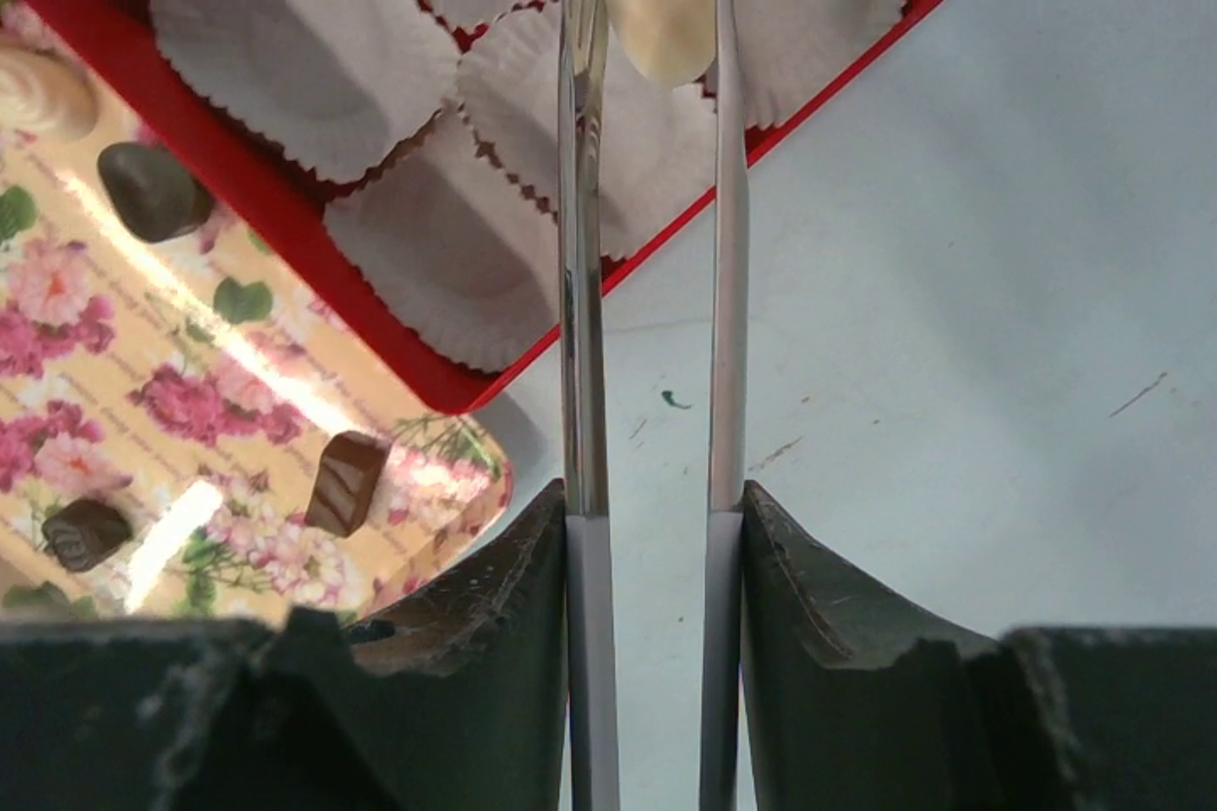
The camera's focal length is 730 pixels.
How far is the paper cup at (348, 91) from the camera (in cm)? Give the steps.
Physical size ≈ 8.2 cm
Edge pixels: (196, 91), (450, 91)
Size in pixels = 450 - 196 = 254 px
Depth = focal length × physical size / size in pixels = 730 × 8.2 / 254 = 23.6 cm
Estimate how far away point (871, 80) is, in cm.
25.0
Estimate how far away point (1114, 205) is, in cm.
26.0
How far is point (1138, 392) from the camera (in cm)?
28.0
